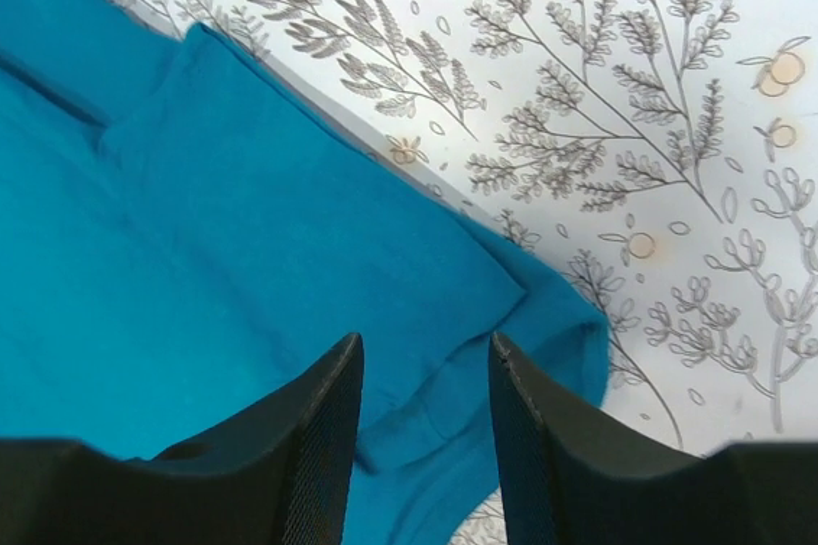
Prompt: Would lining up on the teal cloth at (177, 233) mean heading right? Answer yes or no.
Response: no

Prompt: Please estimate how far the teal cloth lies ahead of the gripper tips along its pointing axis. (Unit: cm)
Response: about 10.1 centimetres

